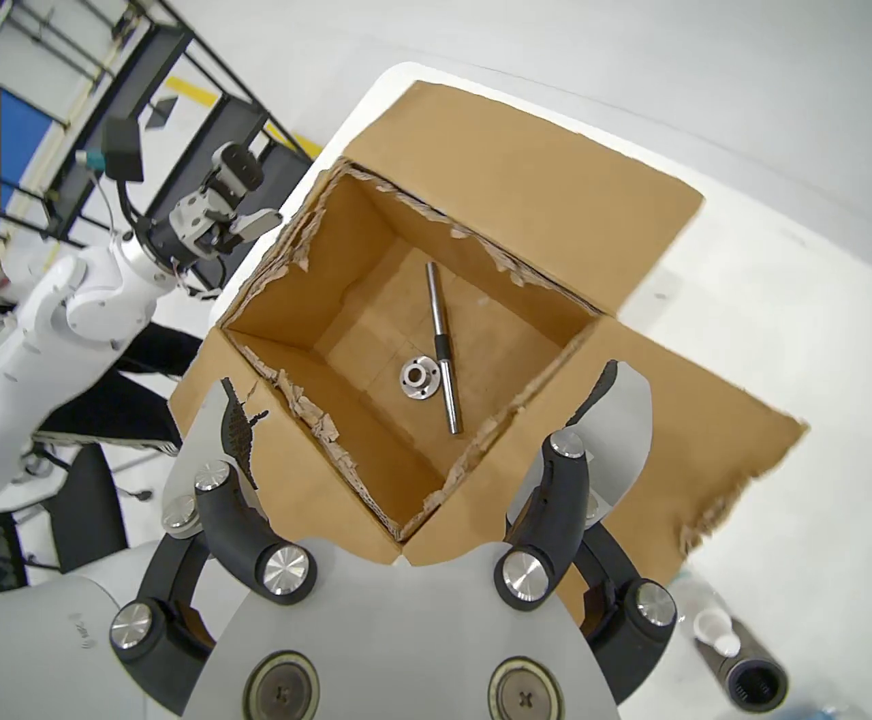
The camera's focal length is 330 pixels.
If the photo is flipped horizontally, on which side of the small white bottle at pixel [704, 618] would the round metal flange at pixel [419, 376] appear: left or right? right
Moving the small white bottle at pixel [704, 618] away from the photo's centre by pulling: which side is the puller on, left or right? right
